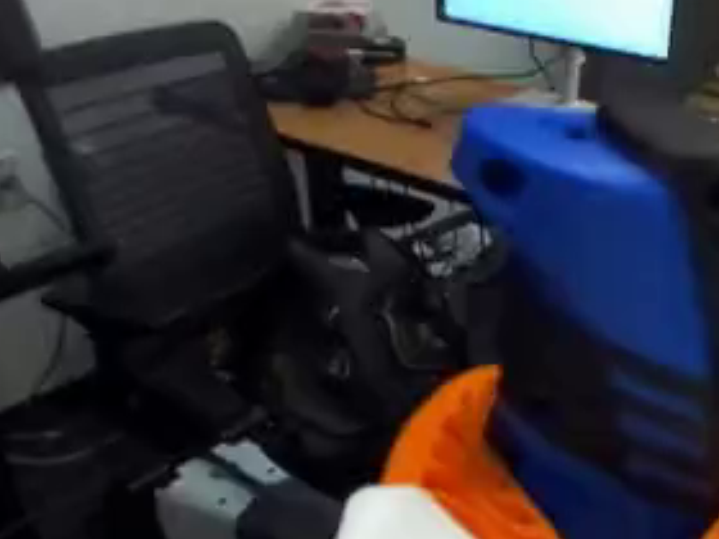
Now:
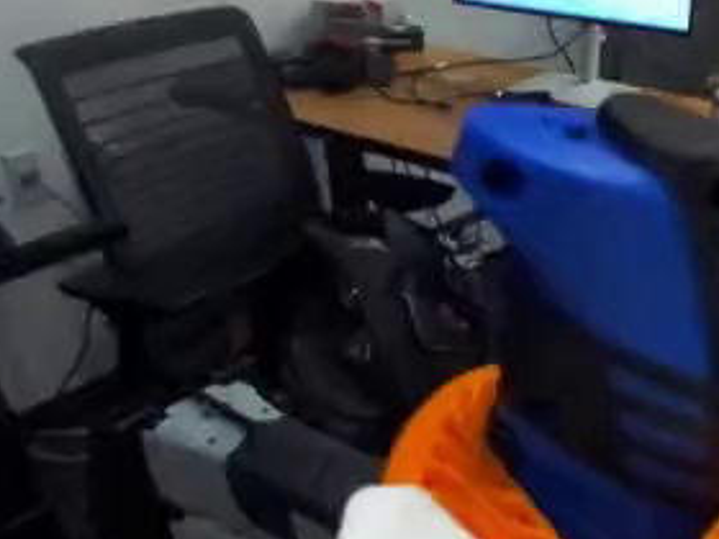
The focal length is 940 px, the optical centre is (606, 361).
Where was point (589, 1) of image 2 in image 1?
[570, 22]
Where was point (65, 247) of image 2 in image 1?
[51, 269]
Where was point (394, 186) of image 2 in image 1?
[373, 203]
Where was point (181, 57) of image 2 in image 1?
[165, 71]
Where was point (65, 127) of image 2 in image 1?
[49, 140]
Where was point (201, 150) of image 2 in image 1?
[183, 163]
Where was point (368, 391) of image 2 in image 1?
[348, 408]
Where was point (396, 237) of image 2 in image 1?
[376, 255]
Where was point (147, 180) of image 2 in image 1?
[129, 193]
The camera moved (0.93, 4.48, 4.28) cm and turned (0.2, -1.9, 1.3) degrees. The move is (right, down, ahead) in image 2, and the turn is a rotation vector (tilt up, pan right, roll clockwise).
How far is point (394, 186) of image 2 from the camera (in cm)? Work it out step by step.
Same point in image 1: (373, 203)
Lens distortion: small
Without the rotation = (373, 203) rotated by (-0.2, 1.9, -1.3) degrees = (403, 212)
Shift in y = 212 − 186 = 26 px
Pixels from centre = 212 − 361 = -149 px
Depth = (focal length × move down − pixels from centre × move ahead) / shift = (940 × 4.48 − (-149) × 4.28) / 26 = (4211.2 − (-637.72)) / 26 = 4848.92 / 26 = 186.5 cm
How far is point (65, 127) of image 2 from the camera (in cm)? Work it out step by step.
Same point in image 1: (49, 140)
Lens distortion: small
Without the rotation = (49, 140) rotated by (-0.2, 1.9, -1.3) degrees = (86, 160)
Shift in y = 160 − 127 = 33 px
Pixels from centre = 160 − 361 = -201 px
Depth = (focal length × move down − pixels from centre × move ahead) / shift = (940 × 4.48 − (-201) × 4.28) / 33 = (4211.2 − (-860.28)) / 33 = 5071.48 / 33 = 153.7 cm
